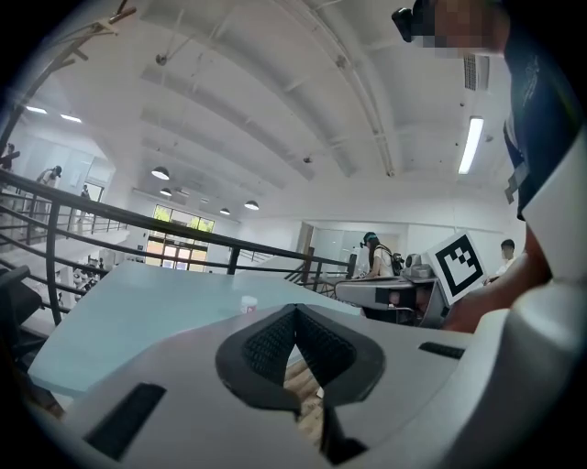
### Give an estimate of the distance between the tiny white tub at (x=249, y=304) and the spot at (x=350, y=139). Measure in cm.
I get 372 cm.

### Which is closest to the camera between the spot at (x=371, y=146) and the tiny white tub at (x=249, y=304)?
The tiny white tub at (x=249, y=304).

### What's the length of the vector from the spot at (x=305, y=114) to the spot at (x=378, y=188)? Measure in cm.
Around 275 cm, point to point.

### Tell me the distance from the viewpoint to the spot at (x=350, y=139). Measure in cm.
Estimated at 274 cm.

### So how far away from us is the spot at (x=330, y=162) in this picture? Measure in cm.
Roughly 372 cm from the viewpoint.

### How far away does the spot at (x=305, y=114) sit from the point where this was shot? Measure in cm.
233 cm or so.

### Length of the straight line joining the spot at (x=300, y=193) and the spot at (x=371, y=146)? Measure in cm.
Approximately 290 cm.

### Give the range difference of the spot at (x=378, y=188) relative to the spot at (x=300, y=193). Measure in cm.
Just about -152 cm.

